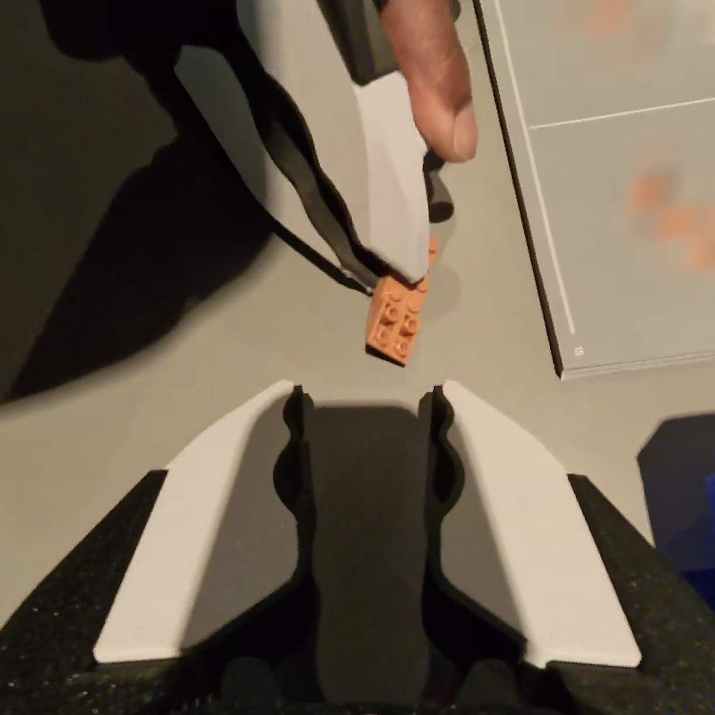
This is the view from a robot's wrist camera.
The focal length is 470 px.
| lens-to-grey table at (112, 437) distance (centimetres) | 16.4 |
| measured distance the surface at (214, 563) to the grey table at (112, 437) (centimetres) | 11.3 |
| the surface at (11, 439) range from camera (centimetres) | 16.7 |
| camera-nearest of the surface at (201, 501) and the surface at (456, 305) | surface at (201, 501) |
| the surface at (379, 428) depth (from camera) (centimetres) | 15.5 |
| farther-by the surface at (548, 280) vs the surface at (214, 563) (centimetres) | 9.3 |
